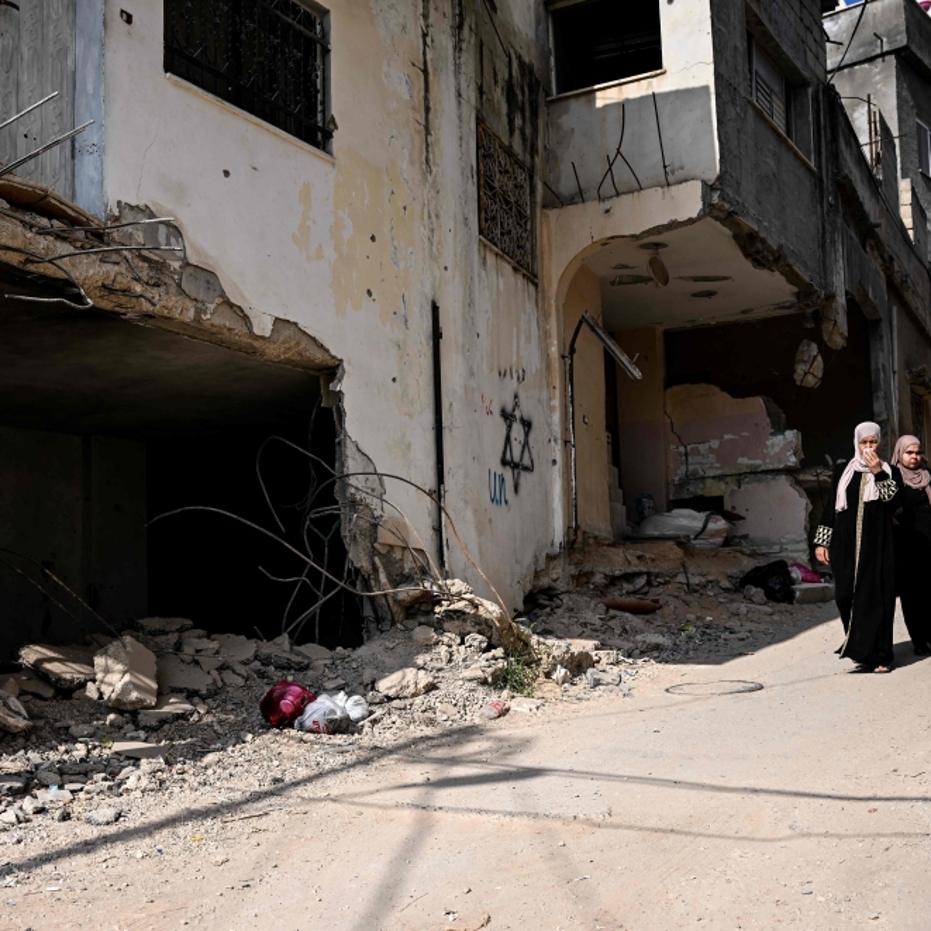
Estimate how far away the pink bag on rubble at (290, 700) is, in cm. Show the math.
Edge pixels: (301, 684), (266, 722)
Physical size ≈ 29.4 cm
Size in pixels = sqrt((301 - 266)^2 + (722 - 684)^2) = 52 px
Focal length ≈ 1110 px
Distance = focal length * physical size / size in pixels = 1110 * 29.4 / 52 = 627.6 cm
